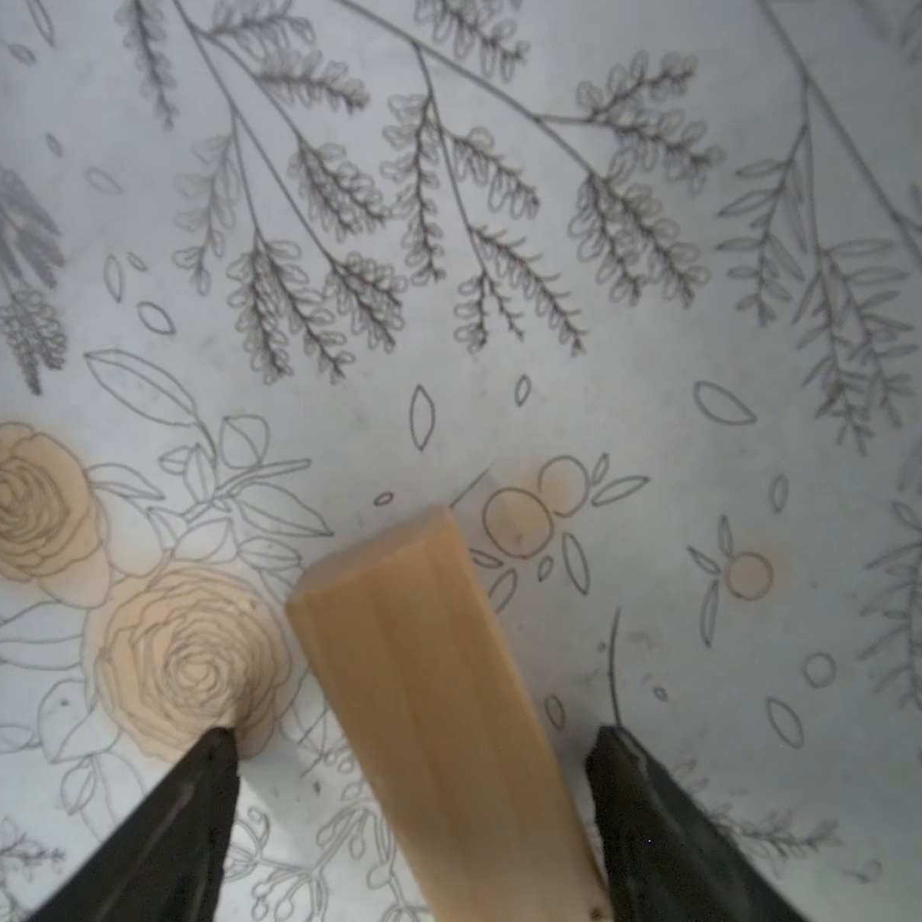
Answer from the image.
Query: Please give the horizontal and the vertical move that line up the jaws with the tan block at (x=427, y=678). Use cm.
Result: right 0.1, up 2.4
